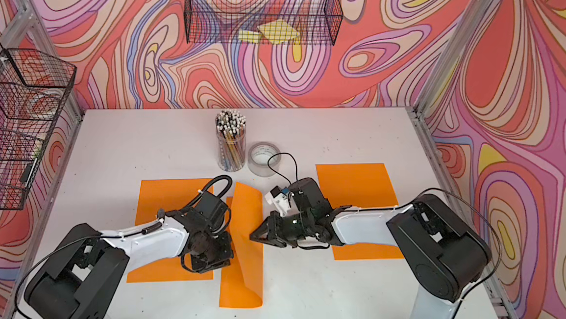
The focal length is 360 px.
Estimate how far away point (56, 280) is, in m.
0.47
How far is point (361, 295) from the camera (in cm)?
84.9
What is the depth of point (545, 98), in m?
0.76
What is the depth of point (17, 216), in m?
0.93
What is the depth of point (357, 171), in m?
1.07
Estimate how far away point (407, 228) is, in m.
0.52
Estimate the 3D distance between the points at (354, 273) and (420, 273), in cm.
38.4
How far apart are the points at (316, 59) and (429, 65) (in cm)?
36.6
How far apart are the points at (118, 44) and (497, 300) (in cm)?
120.7
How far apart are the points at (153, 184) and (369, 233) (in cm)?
62.9
